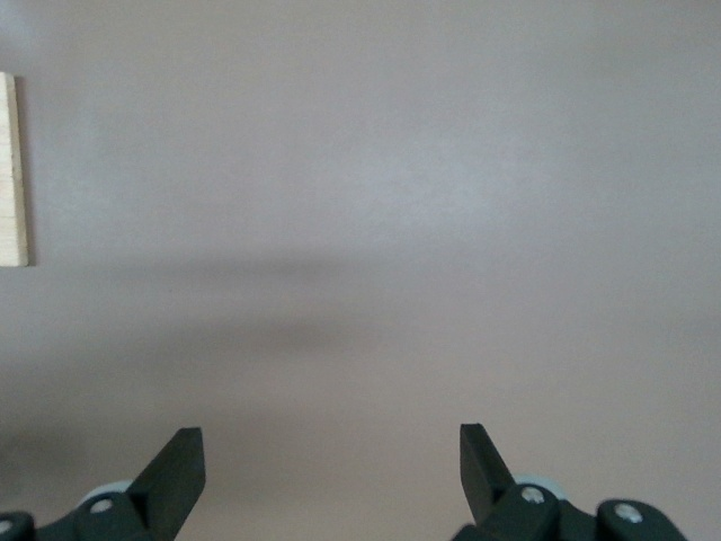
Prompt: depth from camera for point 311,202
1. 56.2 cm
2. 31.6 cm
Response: 1

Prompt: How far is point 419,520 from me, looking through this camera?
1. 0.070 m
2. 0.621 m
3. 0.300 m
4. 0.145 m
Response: 2

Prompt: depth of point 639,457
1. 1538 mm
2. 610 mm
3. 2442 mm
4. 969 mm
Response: 2

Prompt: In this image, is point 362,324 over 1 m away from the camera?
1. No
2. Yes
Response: 1

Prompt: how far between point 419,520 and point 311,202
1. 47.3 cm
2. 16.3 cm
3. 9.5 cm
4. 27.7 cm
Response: 1

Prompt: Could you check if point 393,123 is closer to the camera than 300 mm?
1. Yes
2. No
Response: 2

